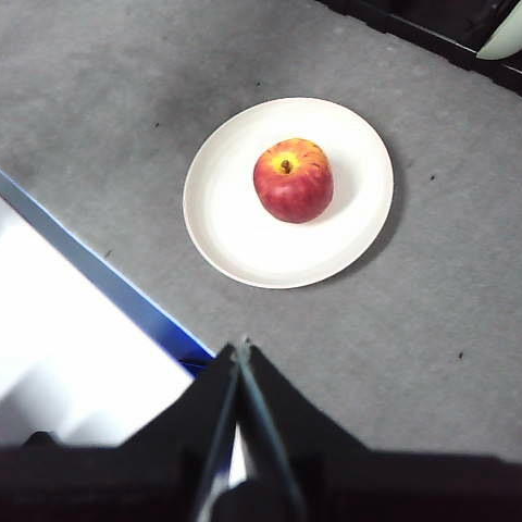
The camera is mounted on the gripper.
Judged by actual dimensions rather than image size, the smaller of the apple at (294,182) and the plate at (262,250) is the apple.
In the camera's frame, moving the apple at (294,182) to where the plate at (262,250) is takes 25 millimetres to the left, 58 millimetres down and 52 millimetres forward.
